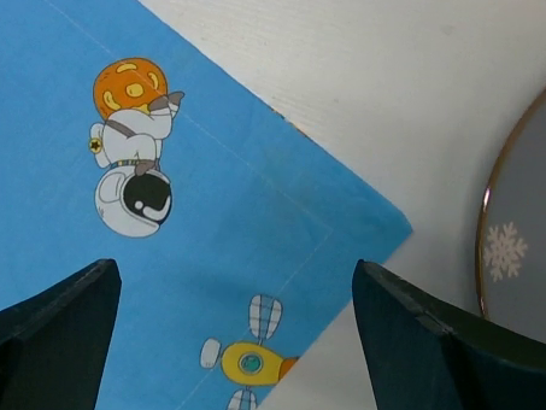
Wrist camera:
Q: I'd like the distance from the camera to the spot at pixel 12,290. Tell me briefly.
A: Looks like 22.7cm.
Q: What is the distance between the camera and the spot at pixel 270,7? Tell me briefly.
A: About 22.5cm.
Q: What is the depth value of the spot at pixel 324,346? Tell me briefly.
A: The camera is 23.0cm from the spot at pixel 324,346.
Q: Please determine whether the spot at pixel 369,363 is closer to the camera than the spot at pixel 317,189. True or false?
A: True
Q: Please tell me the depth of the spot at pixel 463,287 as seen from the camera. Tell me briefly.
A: 22.9cm, roughly.
